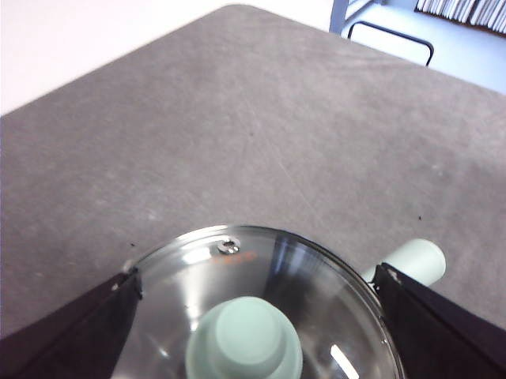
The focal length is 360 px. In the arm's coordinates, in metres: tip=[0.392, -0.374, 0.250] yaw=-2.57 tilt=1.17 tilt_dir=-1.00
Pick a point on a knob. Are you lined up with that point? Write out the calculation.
Knob: at (243, 341)
Going straight down, the gripper lands at: (260, 314)
Offset right in the image ≈ -0.006 m
Offset up in the image ≈ -0.011 m
Image right, in the arm's axes = (cos(yaw), sin(yaw)) = (cos(-2.57), sin(-2.57)) = (-0.841, -0.541)
Image up, in the arm's axes = (-sin(yaw), cos(yaw)) = (0.541, -0.841)
Move = offset right * image right + offset up * image up = -0.006 * (-0.841, -0.541) + (-0.011) * (0.541, -0.841) = (-0.001, 0.012) m
Target = tip + move = (0.392, -0.374) + (-0.001, 0.012) = (0.391, -0.362) m
Distance to move = sqrt((-0.001)^2 + 0.012^2) = 0.012 m
Lined up (within 0.02 m)? 0.012 < 0.02, so yes
